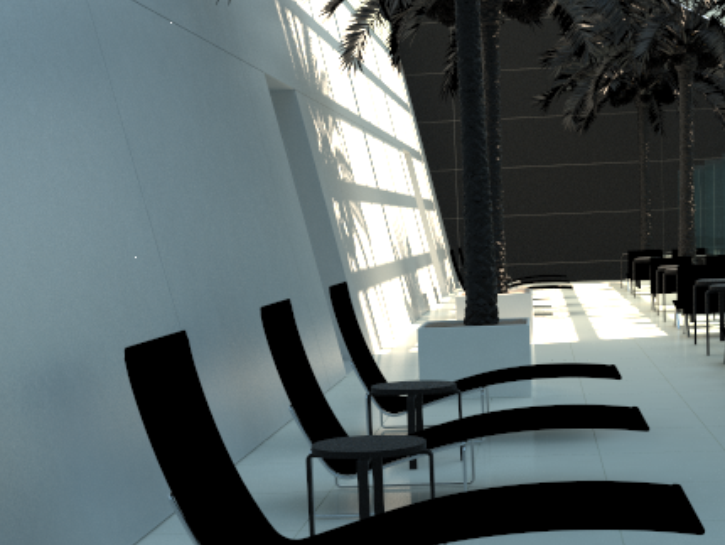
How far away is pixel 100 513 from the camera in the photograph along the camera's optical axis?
7033 mm

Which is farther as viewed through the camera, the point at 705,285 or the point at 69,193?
the point at 705,285

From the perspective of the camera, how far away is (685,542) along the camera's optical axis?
22.4 ft

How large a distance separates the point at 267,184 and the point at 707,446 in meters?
5.73

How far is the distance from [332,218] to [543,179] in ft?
67.9

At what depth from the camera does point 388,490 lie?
8.64 m

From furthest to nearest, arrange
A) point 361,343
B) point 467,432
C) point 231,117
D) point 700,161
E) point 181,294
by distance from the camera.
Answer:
point 700,161 → point 231,117 → point 361,343 → point 181,294 → point 467,432

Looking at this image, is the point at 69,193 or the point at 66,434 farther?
the point at 69,193

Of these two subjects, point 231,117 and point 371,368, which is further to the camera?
point 231,117

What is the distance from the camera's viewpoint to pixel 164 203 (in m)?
9.97

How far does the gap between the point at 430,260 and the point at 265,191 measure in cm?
1737

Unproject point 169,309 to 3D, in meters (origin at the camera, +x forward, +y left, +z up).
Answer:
(9.33, 1.21, -0.24)

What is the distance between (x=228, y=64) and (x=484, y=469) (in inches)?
231

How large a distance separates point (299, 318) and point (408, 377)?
1943 millimetres

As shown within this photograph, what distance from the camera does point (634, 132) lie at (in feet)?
124

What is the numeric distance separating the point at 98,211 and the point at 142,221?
2.85 feet

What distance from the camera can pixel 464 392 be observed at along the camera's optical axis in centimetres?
1032

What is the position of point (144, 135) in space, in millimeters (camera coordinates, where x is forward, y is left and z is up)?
(9935, 1438, 888)

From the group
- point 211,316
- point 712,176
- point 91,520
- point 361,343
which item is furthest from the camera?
point 712,176

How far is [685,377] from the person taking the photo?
46.1 ft

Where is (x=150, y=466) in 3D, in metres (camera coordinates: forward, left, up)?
(8.03, 1.16, -1.06)

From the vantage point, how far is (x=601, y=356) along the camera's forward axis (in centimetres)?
1658

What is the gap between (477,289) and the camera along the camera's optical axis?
13.5m
